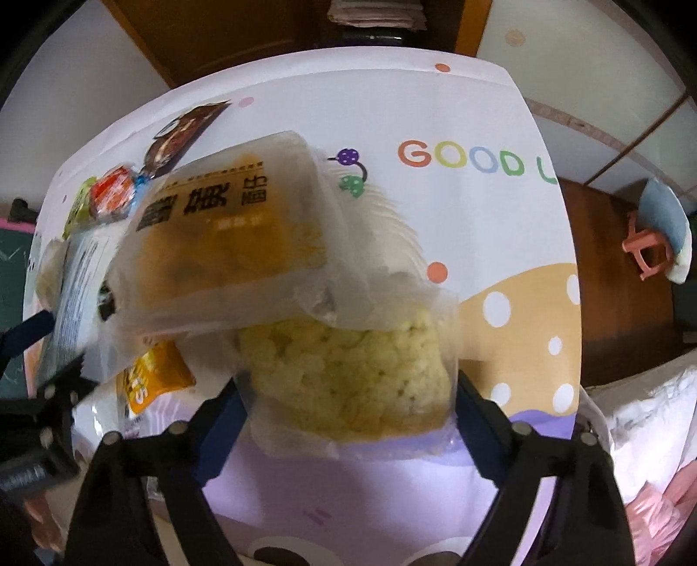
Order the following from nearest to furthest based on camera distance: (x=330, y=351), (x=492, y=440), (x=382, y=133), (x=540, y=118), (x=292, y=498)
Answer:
(x=492, y=440)
(x=330, y=351)
(x=292, y=498)
(x=382, y=133)
(x=540, y=118)

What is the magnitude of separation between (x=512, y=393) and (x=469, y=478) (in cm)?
5.2

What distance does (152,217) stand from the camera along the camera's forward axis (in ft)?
0.246

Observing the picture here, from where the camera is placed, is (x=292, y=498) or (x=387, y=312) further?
(x=292, y=498)

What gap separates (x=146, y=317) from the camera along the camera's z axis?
0.067m

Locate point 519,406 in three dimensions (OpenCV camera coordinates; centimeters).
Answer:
(8.9, 5.6, 11.1)

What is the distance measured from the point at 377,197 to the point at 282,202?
6.5cm

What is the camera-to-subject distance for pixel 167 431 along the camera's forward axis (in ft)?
0.211

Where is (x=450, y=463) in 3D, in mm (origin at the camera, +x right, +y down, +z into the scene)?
(52, 84, 111)

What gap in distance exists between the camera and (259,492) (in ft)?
0.381

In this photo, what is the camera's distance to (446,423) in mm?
91

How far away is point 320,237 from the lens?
0.249 feet

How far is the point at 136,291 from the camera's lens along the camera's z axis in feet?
0.219

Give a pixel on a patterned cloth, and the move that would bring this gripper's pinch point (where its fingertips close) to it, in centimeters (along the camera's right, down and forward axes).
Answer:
(479, 109), offset (9.0, -16.9, 0.4)

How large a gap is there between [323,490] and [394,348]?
9.2 centimetres

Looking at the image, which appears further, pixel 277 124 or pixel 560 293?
pixel 277 124

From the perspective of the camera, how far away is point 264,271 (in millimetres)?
70

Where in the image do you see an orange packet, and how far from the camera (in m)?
(148, 383), 0.109 m

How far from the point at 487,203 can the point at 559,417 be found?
131mm
